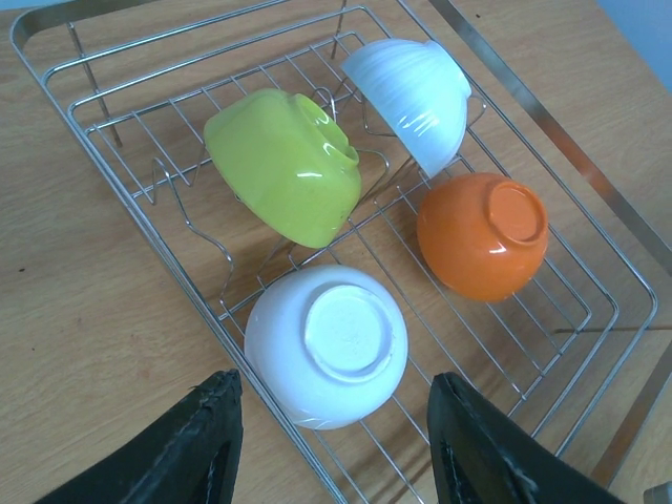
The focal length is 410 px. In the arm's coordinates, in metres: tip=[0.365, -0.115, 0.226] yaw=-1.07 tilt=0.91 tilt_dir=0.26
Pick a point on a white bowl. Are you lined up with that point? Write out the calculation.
White bowl: pixel (326, 333)
Where the gripper would land if lowered straight down: (241, 417)
Error right in the image ≈ 0.035 m
Error up in the image ≈ 0.046 m
Image right, in the arm's axes = (cos(yaw), sin(yaw)) = (cos(-1.07), sin(-1.07)) = (0.480, -0.877)
Image up, in the arm's axes = (-sin(yaw), cos(yaw)) = (0.877, 0.480)
Move = error right · image right + error up · image up = 0.035 · (0.480, -0.877) + 0.046 · (0.877, 0.480) = (0.057, -0.009) m
New position = tip + move = (0.365, -0.115) + (0.057, -0.009) = (0.422, -0.124) m
Distance to move = √(0.057² + (-0.009)²) = 0.058 m
Lined up (within 0.02 m)? 0.058 ≥ 0.02, so no
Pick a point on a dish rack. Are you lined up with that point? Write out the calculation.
Dish rack: pixel (137, 99)
Where the gripper would land if lowered straight down: (241, 417)
Error right in the image ≈ -0.117 m
Error up in the image ≈ 0.249 m
Image right, in the arm's axes = (cos(yaw), sin(yaw)) = (cos(-1.07), sin(-1.07)) = (0.480, -0.877)
Image up, in the arm's axes = (-sin(yaw), cos(yaw)) = (0.877, 0.480)
Move = error right · image right + error up · image up = -0.117 · (0.480, -0.877) + 0.249 · (0.877, 0.480) = (0.162, 0.222) m
New position = tip + move = (0.365, -0.115) + (0.162, 0.222) = (0.527, 0.107) m
Distance to move = √(0.162² + 0.222²) = 0.275 m
Lined up (within 0.02 m)? 0.275 ≥ 0.02, so no
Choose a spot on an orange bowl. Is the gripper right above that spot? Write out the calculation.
Orange bowl: pixel (481, 221)
Where the gripper would land if lowered straight down: (241, 417)
Error right in the image ≈ 0.157 m
Error up in the image ≈ 0.141 m
Image right, in the arm's axes = (cos(yaw), sin(yaw)) = (cos(-1.07), sin(-1.07)) = (0.480, -0.877)
Image up, in the arm's axes = (-sin(yaw), cos(yaw)) = (0.877, 0.480)
Move = error right · image right + error up · image up = 0.157 · (0.480, -0.877) + 0.141 · (0.877, 0.480) = (0.199, -0.070) m
New position = tip + move = (0.365, -0.115) + (0.199, -0.070) = (0.564, -0.185) m
Distance to move = √(0.199² + (-0.070)²) = 0.211 m
Lined up (within 0.02 m)? 0.211 ≥ 0.02, so no
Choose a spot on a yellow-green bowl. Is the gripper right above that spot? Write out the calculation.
Yellow-green bowl: pixel (278, 151)
Where the gripper would land if lowered straight down: (241, 417)
Error right in the image ≈ -0.007 m (as if seen from straight overhead; perspective puts the point's pixel right of the landing spot)
Error up in the image ≈ 0.136 m
Image right, in the arm's axes = (cos(yaw), sin(yaw)) = (cos(-1.07), sin(-1.07)) = (0.480, -0.877)
Image up, in the arm's axes = (-sin(yaw), cos(yaw)) = (0.877, 0.480)
Move = error right · image right + error up · image up = -0.007 · (0.480, -0.877) + 0.136 · (0.877, 0.480) = (0.116, 0.071) m
New position = tip + move = (0.365, -0.115) + (0.116, 0.071) = (0.481, -0.044) m
Distance to move = √(0.116² + 0.071²) = 0.136 m
Lined up (within 0.02 m)? 0.136 ≥ 0.02, so no
